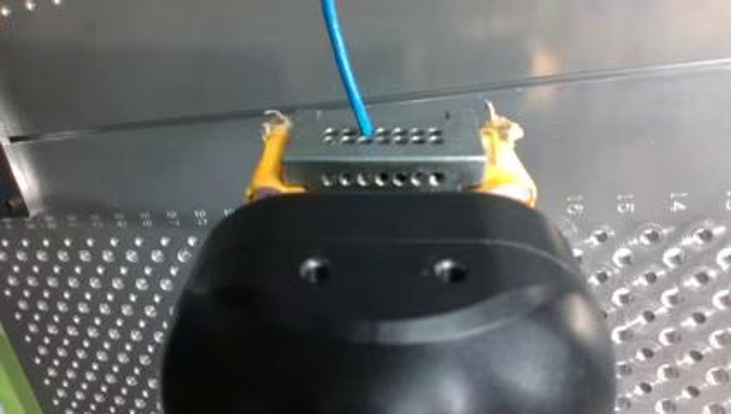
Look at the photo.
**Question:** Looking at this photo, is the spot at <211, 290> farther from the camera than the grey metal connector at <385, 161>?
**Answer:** No.

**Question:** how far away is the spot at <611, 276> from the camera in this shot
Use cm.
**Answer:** Roughly 23.5 cm.

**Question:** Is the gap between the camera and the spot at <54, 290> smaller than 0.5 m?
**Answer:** Yes.

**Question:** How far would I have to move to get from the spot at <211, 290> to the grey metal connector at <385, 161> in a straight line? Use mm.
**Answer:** Roughly 55 mm.

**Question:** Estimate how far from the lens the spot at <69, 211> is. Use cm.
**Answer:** Roughly 33.1 cm.

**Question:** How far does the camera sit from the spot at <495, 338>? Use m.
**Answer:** Roughly 0.069 m.

